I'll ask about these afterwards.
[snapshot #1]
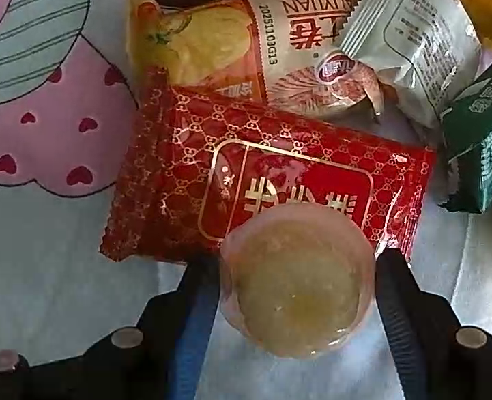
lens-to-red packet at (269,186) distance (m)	0.123
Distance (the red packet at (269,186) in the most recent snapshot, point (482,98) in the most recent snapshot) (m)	0.099
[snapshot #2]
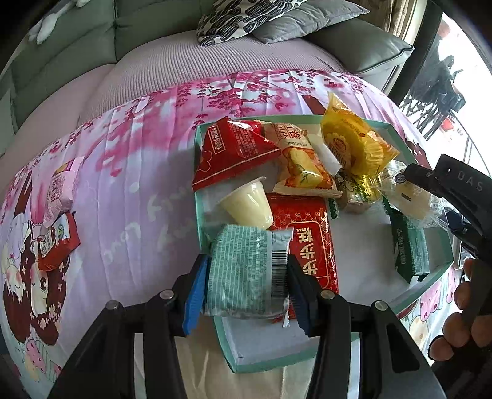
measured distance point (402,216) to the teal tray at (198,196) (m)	0.207
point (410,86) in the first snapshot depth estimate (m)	0.145
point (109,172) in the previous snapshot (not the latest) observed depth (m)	0.142
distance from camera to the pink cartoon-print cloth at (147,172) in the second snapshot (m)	0.194
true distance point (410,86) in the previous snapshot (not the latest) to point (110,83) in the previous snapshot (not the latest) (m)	0.113
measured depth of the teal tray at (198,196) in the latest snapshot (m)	0.153
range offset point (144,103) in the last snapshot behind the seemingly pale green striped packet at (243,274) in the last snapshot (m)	0.154
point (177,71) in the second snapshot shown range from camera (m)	0.300
